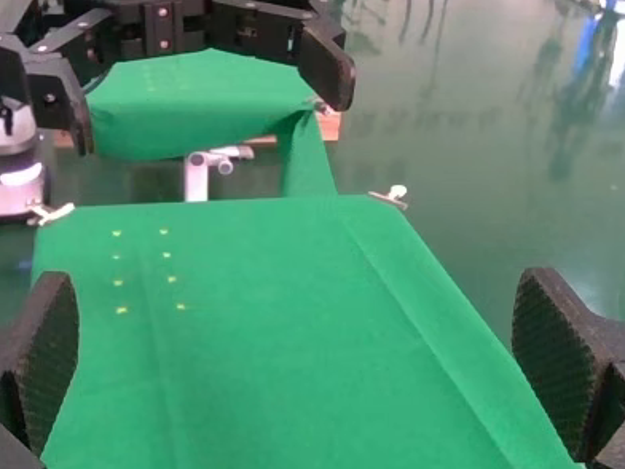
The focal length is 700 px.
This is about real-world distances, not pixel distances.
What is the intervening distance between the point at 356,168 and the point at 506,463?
6.732 feet

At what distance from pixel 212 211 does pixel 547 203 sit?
1.739 metres

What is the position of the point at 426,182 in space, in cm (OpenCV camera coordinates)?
(41.4, -19.0, 262.2)

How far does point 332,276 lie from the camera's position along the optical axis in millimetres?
975

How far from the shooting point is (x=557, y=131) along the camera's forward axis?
3049 millimetres

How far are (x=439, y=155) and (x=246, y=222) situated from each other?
185.2 cm

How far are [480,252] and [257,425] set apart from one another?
163.2 cm

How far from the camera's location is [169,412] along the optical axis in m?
0.725

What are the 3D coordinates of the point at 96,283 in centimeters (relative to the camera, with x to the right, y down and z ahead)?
(-29.1, 6.5, 91.2)

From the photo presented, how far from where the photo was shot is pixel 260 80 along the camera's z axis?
64.13 inches

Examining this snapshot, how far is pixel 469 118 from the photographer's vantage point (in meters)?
3.127

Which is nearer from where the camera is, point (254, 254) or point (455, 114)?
point (254, 254)

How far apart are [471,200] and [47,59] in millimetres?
2376

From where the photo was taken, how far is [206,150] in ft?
5.122

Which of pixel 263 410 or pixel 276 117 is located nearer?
pixel 263 410

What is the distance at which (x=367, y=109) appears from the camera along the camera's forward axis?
318.4cm

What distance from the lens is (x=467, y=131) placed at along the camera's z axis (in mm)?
3019

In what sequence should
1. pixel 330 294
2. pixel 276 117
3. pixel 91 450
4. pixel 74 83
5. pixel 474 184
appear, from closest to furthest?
pixel 74 83 < pixel 91 450 < pixel 330 294 < pixel 276 117 < pixel 474 184

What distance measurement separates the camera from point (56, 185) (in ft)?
7.735

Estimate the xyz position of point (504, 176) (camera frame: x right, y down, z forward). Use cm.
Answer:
(71.6, -21.8, 269.5)

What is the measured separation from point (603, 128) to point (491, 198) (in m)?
0.888

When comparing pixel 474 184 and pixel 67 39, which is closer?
pixel 67 39

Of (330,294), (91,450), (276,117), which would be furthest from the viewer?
(276,117)
